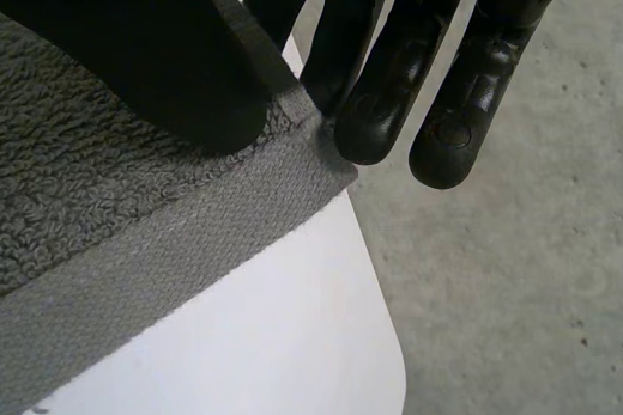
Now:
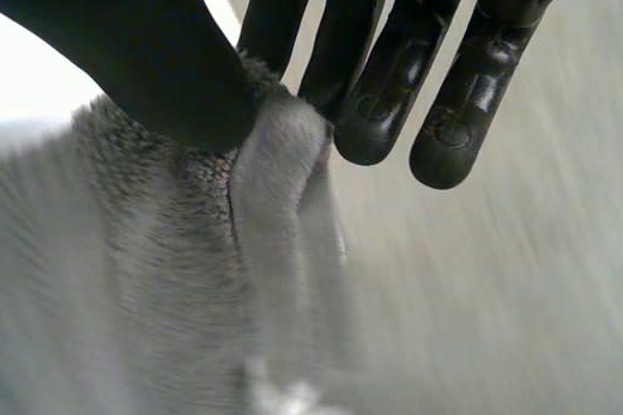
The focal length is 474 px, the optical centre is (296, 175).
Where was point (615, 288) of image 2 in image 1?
out of view
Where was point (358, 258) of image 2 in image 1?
[419, 388]
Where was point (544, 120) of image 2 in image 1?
out of view
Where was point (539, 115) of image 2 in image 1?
out of view
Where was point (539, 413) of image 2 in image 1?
out of view
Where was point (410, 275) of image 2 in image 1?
out of view
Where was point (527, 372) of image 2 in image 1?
out of view
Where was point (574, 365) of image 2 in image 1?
out of view
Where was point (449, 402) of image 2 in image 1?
out of view
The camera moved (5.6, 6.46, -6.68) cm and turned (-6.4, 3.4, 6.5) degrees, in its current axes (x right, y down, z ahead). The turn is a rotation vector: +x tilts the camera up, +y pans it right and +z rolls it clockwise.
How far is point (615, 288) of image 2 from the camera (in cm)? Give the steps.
Match in image 1: out of view, so can't triangulate
Depth by eye ≈ 63.8 cm
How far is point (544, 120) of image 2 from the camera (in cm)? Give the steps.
Match in image 1: out of view, so can't triangulate
Depth by eye ≈ 58.8 cm
